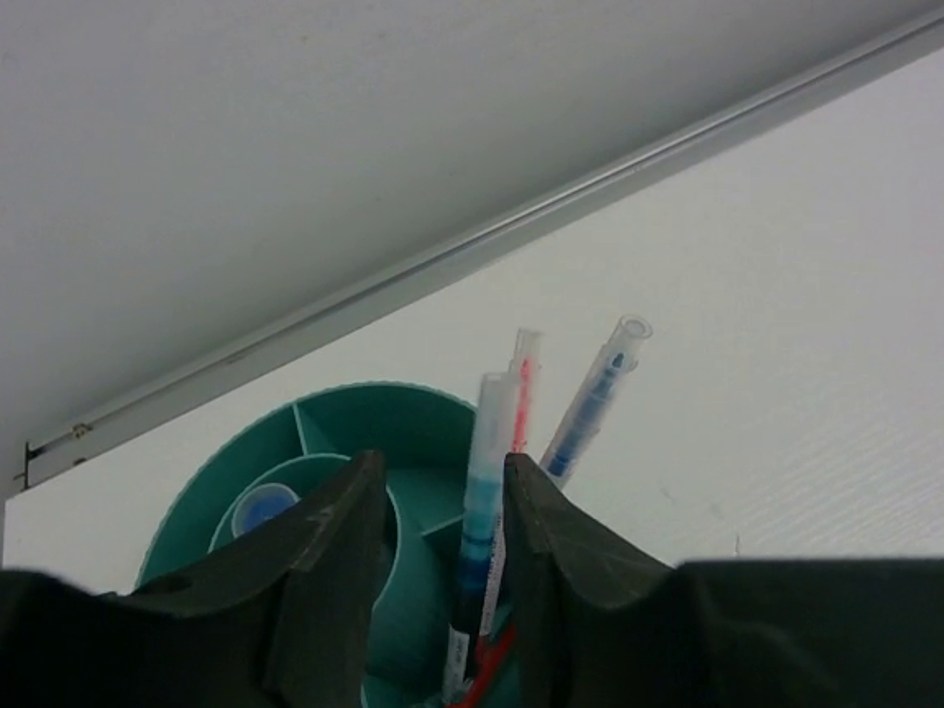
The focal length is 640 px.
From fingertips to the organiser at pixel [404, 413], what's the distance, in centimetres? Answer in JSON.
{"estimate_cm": 10.6}

